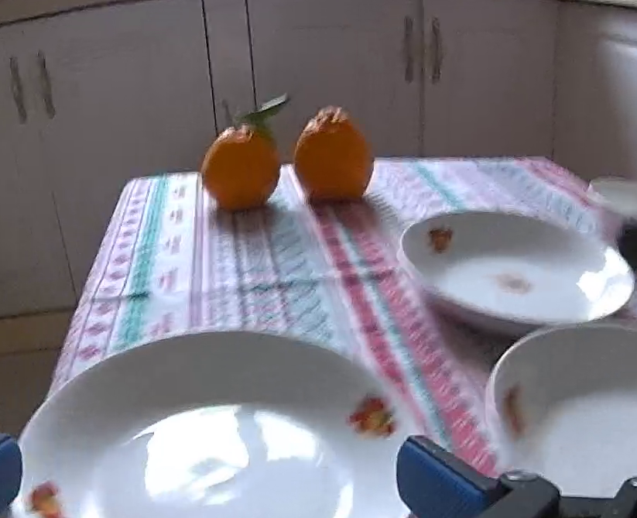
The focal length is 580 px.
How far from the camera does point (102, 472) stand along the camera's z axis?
247 millimetres

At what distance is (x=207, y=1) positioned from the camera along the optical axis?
1055 mm

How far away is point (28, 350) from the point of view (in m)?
1.271

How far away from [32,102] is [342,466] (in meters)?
1.067

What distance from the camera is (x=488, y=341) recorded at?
14.29 inches

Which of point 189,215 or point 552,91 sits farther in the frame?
point 552,91

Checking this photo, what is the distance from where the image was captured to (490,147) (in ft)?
4.373

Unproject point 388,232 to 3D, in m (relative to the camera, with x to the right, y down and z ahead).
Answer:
(0.063, -0.024, 0.520)

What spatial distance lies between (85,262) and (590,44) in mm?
1249

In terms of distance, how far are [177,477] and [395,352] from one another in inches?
6.22

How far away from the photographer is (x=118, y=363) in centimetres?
28.9

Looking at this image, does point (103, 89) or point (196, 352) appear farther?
point (103, 89)

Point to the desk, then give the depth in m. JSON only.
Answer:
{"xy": [217, 264], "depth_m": 0.463}

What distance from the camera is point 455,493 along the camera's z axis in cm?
10.7

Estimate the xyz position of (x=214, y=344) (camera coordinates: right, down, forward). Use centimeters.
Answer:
(-5.6, 4.7, 30.8)

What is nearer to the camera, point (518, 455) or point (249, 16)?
point (518, 455)

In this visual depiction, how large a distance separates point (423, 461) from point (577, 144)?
4.398ft

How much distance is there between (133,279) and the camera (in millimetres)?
439
